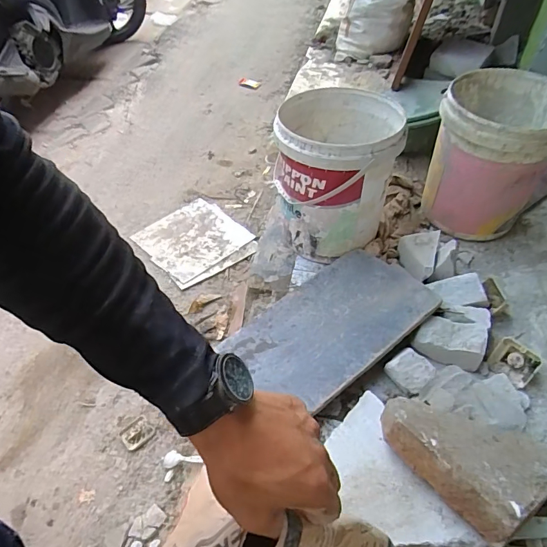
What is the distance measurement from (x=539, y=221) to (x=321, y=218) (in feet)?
2.54

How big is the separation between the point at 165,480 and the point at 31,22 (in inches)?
77.26

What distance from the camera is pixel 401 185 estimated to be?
4.631 ft

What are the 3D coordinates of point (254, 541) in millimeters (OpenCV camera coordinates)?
(-14, 203, 323)

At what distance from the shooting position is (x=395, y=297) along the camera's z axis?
1.01 m

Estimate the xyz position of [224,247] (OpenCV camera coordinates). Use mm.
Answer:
(-163, -89, 1408)

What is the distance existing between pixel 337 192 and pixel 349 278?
0.745 feet

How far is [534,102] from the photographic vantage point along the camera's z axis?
3.939 feet

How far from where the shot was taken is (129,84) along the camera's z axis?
7.474ft

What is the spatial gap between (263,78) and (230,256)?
1.52 metres

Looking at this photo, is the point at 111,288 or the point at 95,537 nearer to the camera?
the point at 111,288

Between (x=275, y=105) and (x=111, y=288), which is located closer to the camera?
(x=111, y=288)

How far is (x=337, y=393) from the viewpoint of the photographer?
88.6 cm

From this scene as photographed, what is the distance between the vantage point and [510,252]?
4.100ft

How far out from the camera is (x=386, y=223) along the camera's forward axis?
1277 millimetres

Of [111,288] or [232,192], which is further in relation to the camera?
[232,192]

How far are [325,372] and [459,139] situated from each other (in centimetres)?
69.0

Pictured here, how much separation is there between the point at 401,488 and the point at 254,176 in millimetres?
1274

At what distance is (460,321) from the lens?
97.6cm

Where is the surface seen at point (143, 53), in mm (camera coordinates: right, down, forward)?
(-794, -1345, 2556)

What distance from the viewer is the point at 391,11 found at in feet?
6.93

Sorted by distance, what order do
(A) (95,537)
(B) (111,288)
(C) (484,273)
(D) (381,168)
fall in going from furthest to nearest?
(C) (484,273) → (D) (381,168) → (A) (95,537) → (B) (111,288)

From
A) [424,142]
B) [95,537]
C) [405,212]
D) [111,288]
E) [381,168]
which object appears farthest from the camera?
[424,142]
